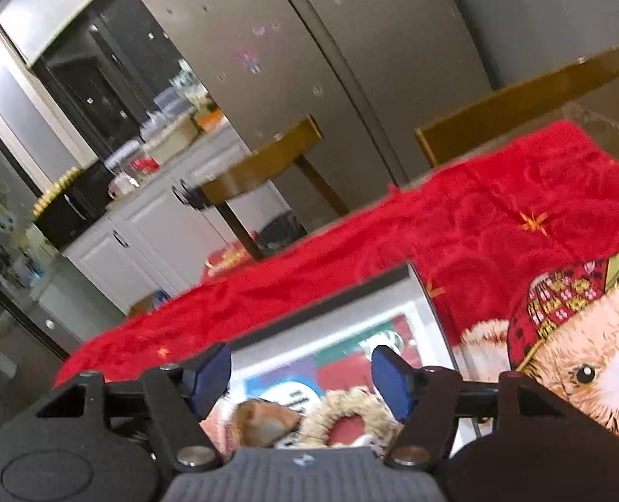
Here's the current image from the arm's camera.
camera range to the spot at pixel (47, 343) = 1594 mm.
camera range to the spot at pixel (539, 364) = 197 mm.
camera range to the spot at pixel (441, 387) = 81 mm.
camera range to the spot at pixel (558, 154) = 317 mm.
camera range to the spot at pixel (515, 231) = 288 mm.
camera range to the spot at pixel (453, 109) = 1204 mm.
